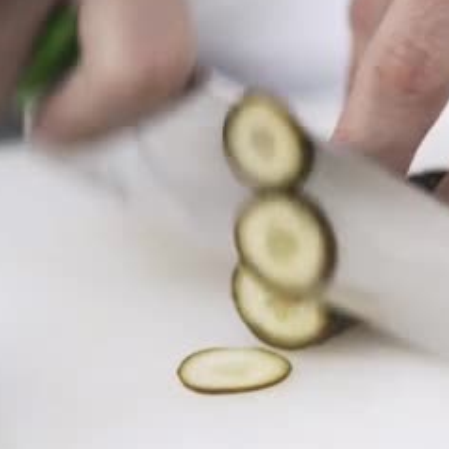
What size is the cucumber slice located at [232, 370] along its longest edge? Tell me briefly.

Looks like 3.2 cm.

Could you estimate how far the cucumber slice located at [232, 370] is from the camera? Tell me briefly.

It's 55.7 cm away.

